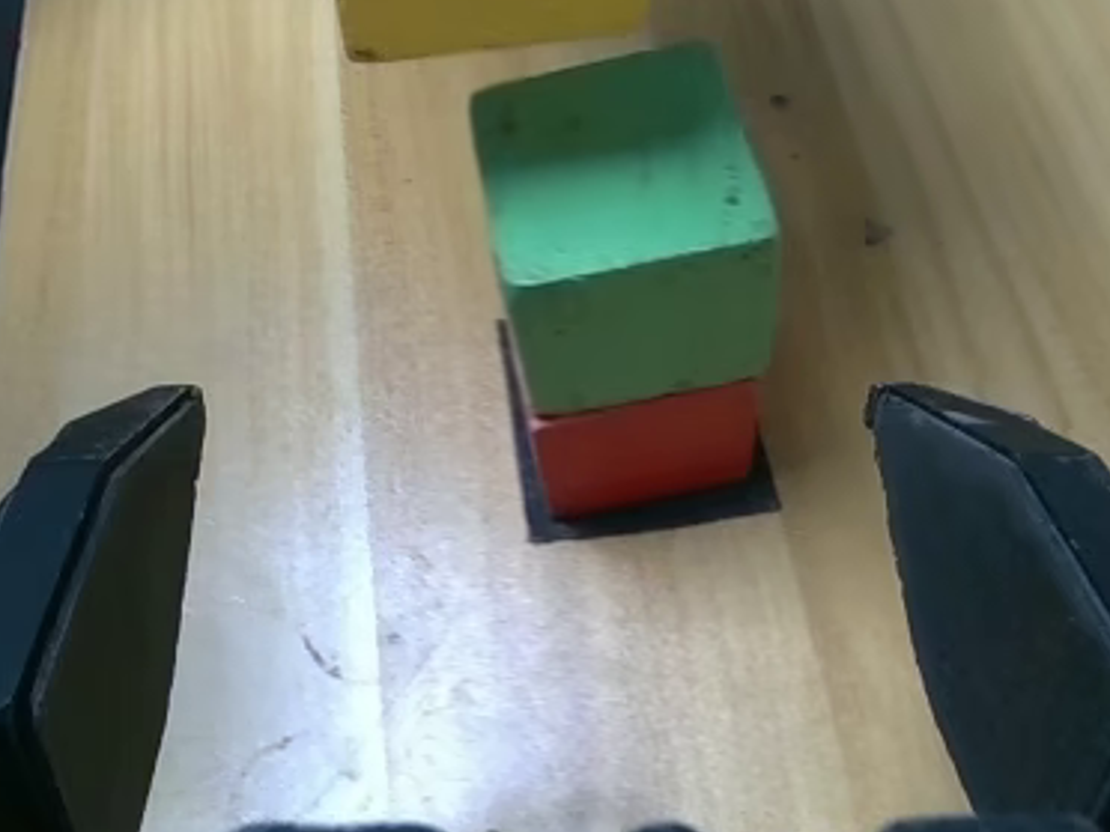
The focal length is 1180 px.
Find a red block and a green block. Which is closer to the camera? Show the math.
Red block: pixel (648, 445), depth ≈ 20.8 cm
Green block: pixel (625, 225), depth ≈ 17.3 cm
Comparison: 17.3 < 20.8
Answer: green block
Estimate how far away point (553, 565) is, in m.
0.223
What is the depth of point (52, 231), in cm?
29.1
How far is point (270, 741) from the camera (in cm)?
21.4
